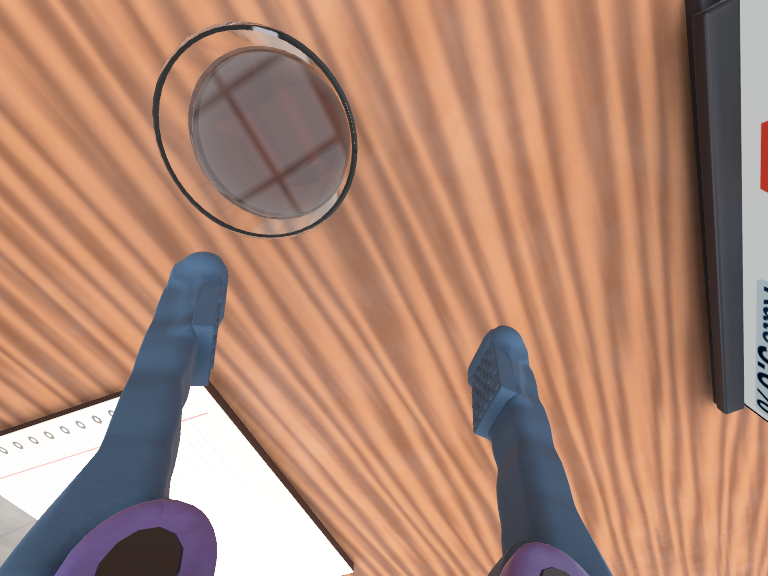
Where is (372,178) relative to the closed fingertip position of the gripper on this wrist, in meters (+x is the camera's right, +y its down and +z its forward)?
(0.002, -0.087, 0.090)

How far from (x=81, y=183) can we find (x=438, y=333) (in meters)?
0.274

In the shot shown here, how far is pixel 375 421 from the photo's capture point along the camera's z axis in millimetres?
328

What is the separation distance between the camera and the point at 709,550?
0.479 m

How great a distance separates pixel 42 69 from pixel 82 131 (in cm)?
3.3

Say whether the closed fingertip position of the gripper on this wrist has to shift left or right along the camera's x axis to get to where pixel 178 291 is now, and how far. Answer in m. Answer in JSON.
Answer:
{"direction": "left", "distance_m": 0.052}

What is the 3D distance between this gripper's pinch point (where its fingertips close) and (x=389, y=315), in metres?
0.140

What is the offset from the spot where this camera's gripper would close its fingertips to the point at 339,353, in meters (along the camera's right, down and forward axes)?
(-0.029, 0.043, 0.154)

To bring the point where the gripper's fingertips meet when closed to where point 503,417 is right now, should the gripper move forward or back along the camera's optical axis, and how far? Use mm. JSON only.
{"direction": "back", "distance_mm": 30}

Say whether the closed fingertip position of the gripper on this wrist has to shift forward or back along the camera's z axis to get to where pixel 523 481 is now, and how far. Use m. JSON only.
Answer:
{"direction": "back", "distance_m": 0.055}

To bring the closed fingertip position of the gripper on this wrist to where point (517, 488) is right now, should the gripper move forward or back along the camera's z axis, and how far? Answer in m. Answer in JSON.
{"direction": "back", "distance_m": 0.053}

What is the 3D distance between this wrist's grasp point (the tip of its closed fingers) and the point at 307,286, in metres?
0.134

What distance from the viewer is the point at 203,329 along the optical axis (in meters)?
0.088

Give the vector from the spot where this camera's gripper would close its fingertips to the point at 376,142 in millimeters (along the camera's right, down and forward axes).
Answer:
(5, -107, 80)

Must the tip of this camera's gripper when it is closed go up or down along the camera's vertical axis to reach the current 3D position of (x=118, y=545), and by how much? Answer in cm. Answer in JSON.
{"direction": "down", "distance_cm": 2.0}

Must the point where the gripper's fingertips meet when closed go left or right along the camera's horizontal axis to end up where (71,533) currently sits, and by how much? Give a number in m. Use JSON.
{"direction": "left", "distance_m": 0.033}

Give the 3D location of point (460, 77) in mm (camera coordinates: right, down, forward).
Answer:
(46, -127, 201)

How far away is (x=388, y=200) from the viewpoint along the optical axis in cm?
23.2

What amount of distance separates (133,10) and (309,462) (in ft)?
1.238

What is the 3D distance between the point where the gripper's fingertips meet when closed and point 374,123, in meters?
0.139
